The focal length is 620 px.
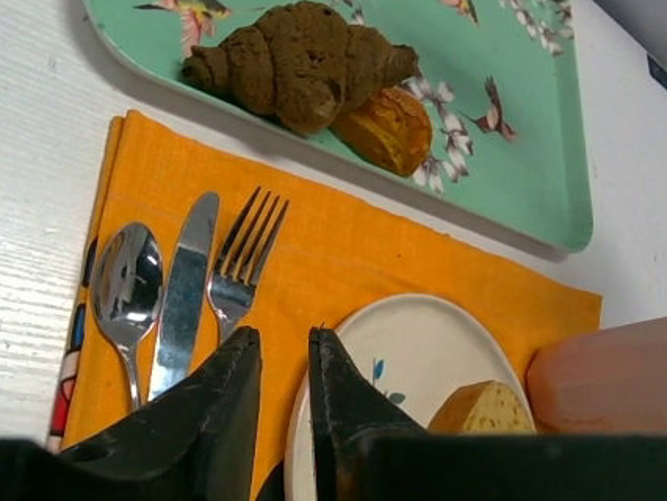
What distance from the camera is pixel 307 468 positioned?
0.302 meters

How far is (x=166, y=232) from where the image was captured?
0.954 ft

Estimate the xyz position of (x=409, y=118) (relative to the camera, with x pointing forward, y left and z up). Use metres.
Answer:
(0.383, -0.046, 0.081)

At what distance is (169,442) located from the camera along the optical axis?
0.077 m

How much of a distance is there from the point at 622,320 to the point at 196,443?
57.5 centimetres

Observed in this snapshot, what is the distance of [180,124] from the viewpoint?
0.313 m

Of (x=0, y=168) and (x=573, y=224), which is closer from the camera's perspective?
(x=0, y=168)

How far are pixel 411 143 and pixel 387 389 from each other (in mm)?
152

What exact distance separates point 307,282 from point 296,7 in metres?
0.146

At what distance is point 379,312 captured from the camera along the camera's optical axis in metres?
0.360

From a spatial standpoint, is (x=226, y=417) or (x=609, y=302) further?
(x=609, y=302)

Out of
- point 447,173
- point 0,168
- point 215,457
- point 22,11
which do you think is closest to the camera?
point 215,457

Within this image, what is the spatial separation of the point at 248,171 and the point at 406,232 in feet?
0.392

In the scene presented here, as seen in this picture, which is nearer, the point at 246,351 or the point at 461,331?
the point at 246,351

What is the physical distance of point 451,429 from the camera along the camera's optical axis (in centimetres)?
35.9

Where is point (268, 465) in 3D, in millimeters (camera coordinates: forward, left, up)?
(297, 32, -106)

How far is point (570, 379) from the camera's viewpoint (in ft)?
1.393

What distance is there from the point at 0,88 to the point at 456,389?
302 millimetres

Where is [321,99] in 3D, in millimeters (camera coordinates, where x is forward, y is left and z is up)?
(317, 6, 77)

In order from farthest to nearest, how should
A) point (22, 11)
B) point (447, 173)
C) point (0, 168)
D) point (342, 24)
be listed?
point (447, 173) → point (342, 24) → point (22, 11) → point (0, 168)

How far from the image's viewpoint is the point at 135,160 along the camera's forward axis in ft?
0.934

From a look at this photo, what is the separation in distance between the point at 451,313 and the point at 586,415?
0.390 feet

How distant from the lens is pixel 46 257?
0.835ft
